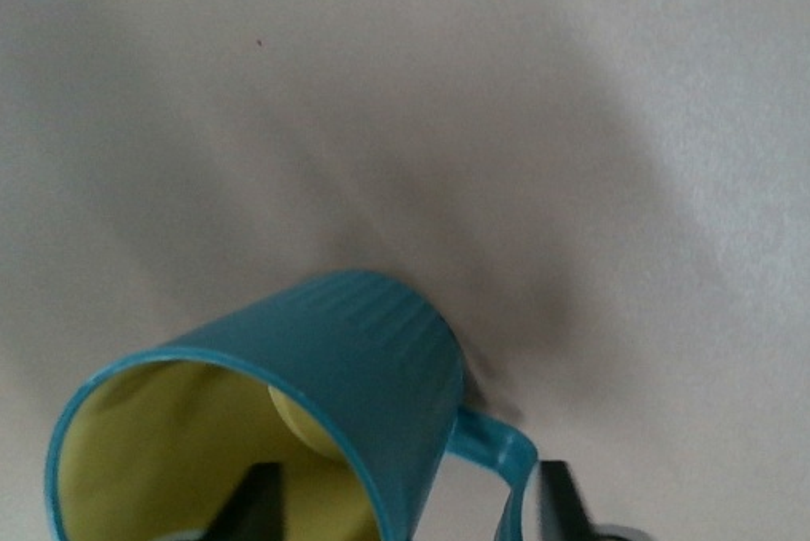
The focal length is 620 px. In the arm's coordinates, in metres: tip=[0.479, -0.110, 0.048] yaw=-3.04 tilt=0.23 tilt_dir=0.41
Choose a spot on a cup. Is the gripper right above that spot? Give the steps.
Cup: at (279, 426)
Where the gripper would land: (429, 446)
Gap right in the picture ≈ -0.055 m
Gap up in the picture ≈ -0.003 m
Picture right, in the arm's axes = (cos(yaw), sin(yaw)) = (cos(-3.04), sin(-3.04)) = (-0.995, -0.101)
Picture up, in the arm's axes = (-sin(yaw), cos(yaw)) = (0.101, -0.995)
Move = gap right · picture right + gap up · picture up = -0.055 · (-0.995, -0.101) + (-0.003) · (0.101, -0.995) = (0.054, 0.009) m
Goal = tip + move = (0.479, -0.110) + (0.054, 0.009) = (0.533, -0.101) m
Distance to move = √(0.054² + 0.009²) = 0.055 m
Lined up (within 0.02 m)? 0.055 ≥ 0.02, so no
